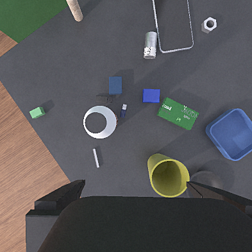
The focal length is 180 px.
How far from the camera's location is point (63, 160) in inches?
17.03

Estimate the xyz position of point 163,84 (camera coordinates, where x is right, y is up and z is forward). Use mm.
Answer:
(85, 94, 432)

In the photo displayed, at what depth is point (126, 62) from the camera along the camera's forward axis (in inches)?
16.85

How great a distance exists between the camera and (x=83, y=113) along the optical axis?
0.430m

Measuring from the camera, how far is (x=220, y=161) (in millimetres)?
443

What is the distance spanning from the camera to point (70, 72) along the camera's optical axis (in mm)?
425

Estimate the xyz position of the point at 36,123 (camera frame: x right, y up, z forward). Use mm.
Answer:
(-216, 6, 427)

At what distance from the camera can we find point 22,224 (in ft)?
4.085

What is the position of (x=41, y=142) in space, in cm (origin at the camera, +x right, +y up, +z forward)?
(-57.8, -11.5, 122.7)

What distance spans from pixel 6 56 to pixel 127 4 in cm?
30.8

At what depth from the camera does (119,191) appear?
1.441 ft

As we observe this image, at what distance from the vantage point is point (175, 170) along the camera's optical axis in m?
0.389

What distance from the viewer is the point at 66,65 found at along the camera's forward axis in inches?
16.70
